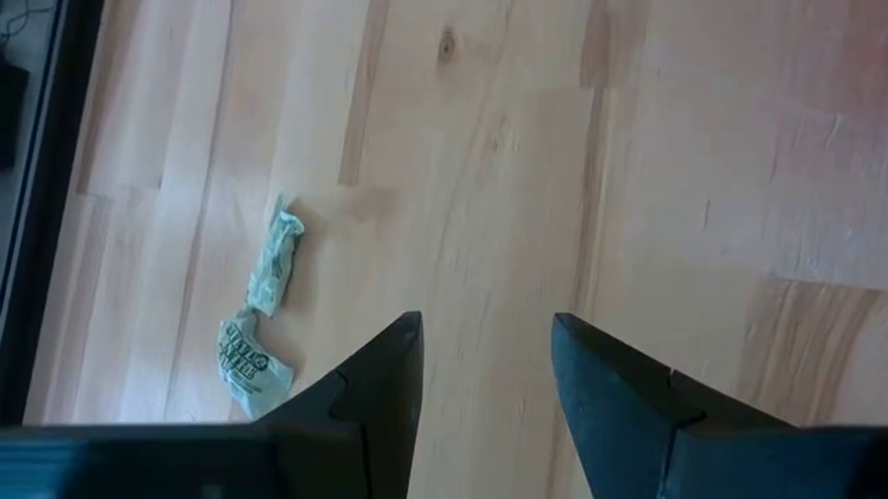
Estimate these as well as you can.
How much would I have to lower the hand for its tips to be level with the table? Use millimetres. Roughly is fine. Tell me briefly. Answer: I'd estimate 69 mm.
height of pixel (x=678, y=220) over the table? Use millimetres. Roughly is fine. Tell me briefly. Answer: Its height is 0 mm.
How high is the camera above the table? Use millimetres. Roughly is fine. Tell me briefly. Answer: The camera is at 175 mm.
